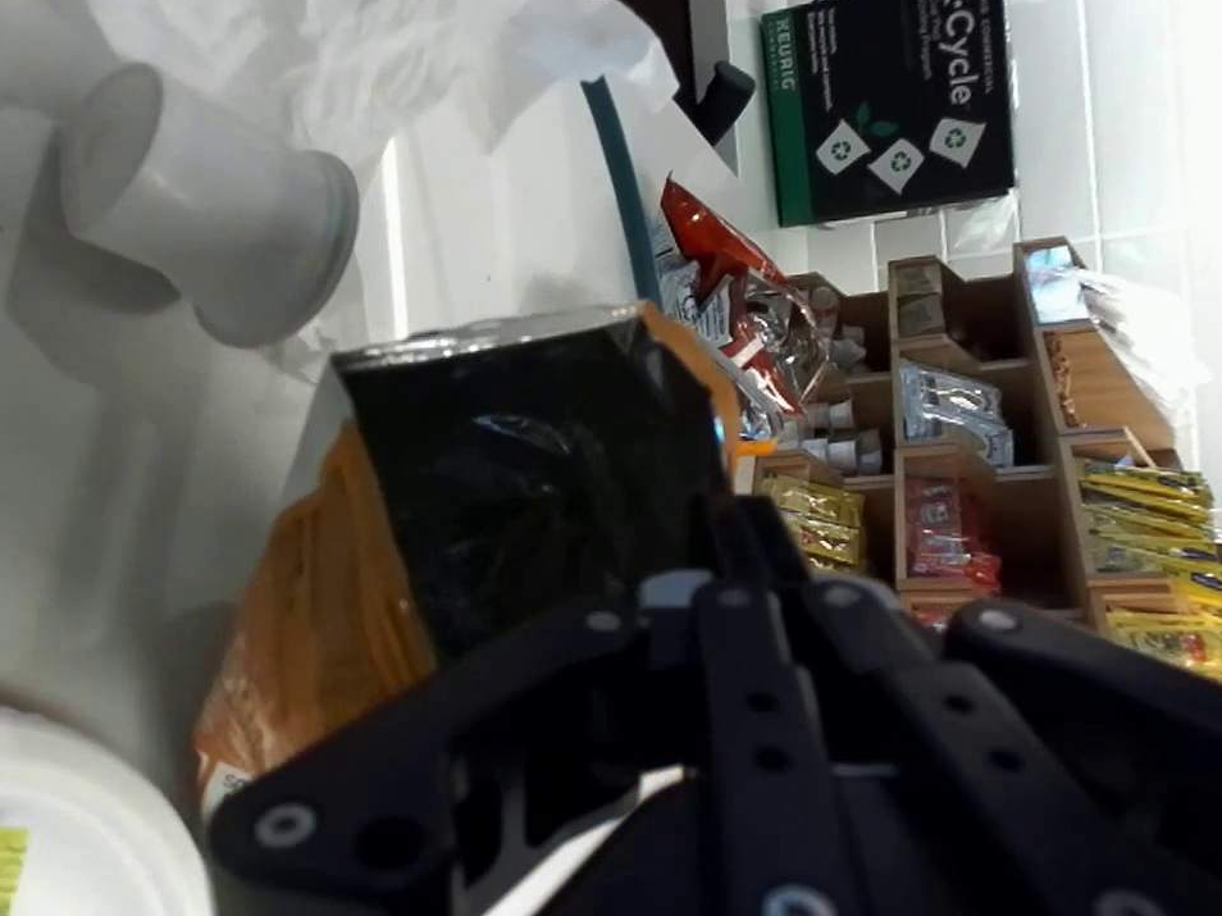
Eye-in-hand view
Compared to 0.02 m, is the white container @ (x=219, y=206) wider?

yes

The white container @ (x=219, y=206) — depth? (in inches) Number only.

7.2

